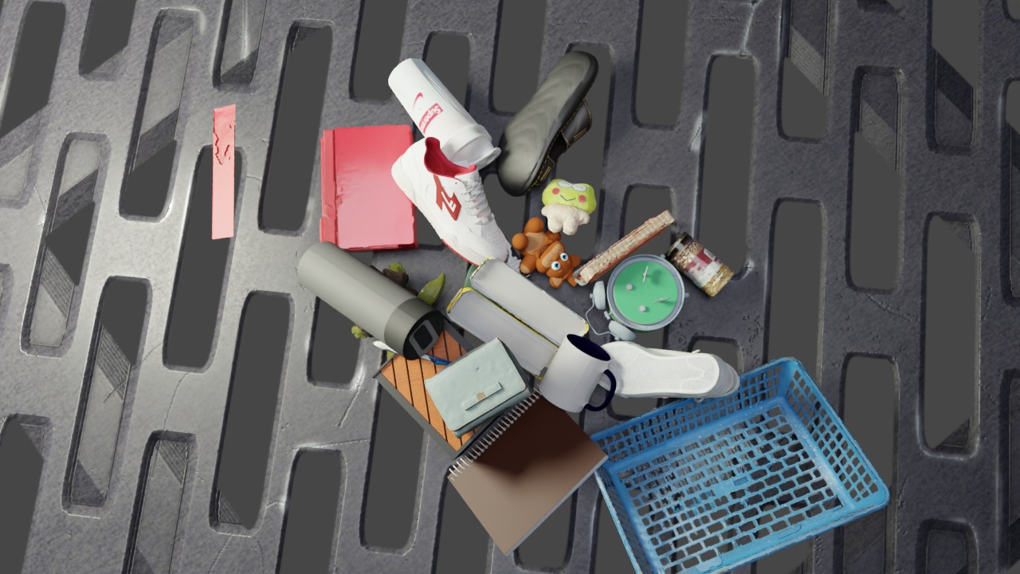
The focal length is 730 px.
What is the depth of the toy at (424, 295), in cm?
119.4
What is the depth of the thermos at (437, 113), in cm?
123.8
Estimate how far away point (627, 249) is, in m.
1.16
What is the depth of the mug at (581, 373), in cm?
114.2
